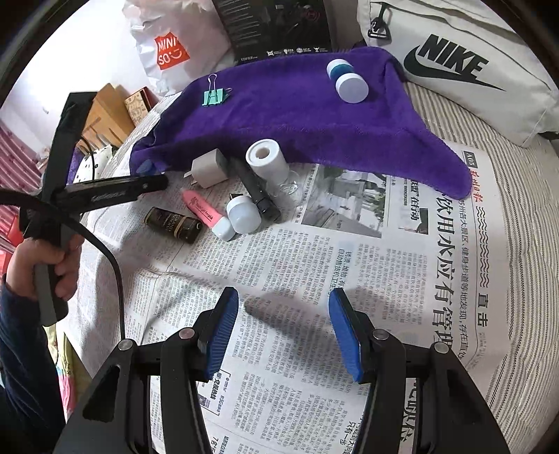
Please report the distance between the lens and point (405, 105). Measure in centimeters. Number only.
14.7
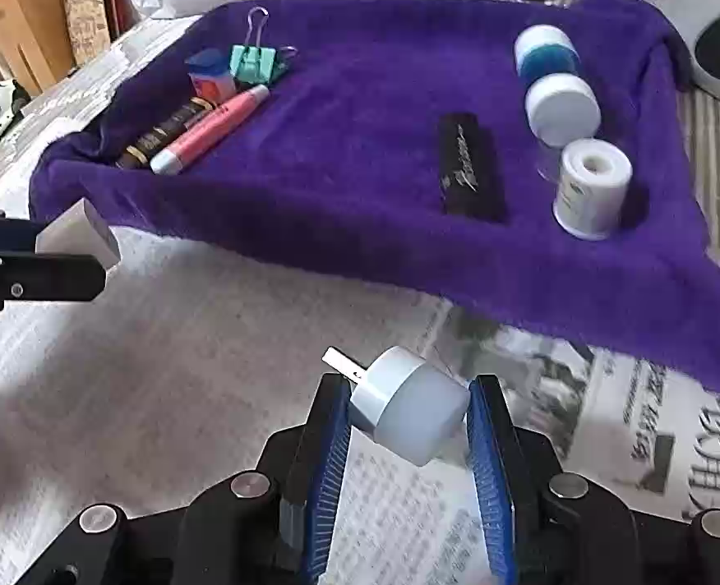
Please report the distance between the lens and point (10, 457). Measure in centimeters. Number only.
18.2
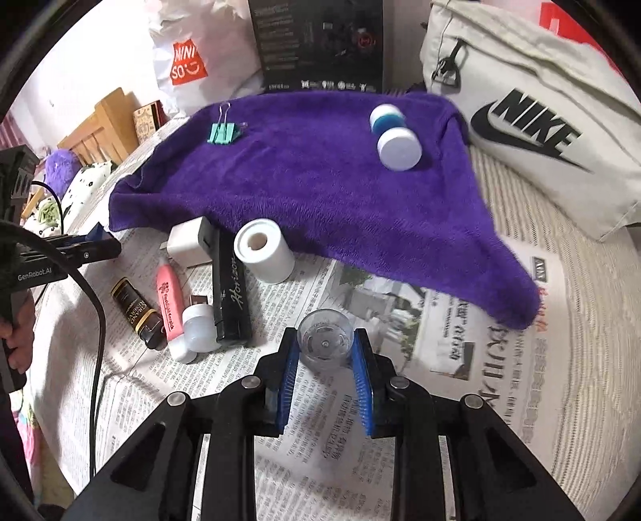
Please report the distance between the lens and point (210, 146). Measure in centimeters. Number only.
25.8
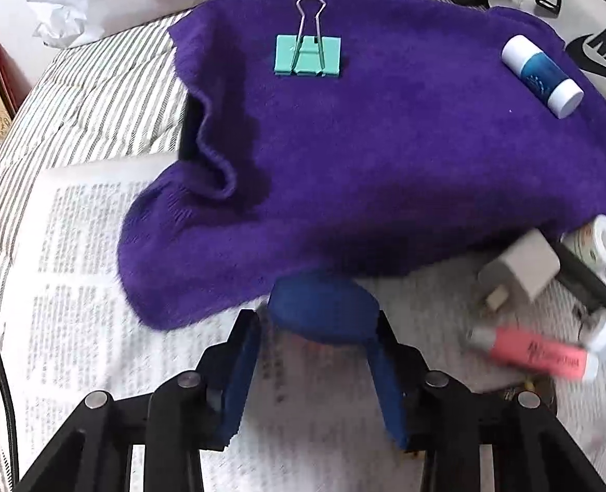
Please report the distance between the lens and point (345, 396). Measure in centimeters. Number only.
11.6
